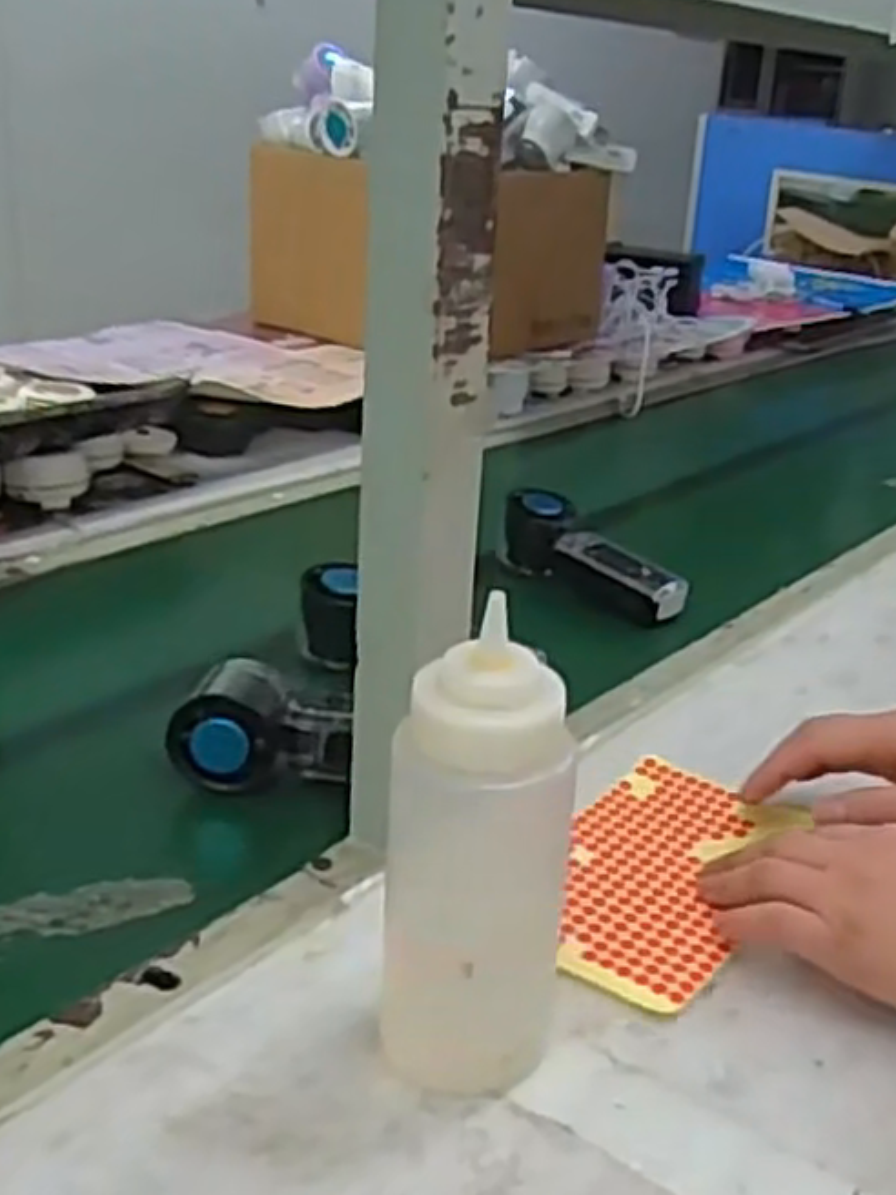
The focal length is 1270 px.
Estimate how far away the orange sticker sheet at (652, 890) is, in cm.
63.0
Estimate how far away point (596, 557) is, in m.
0.954
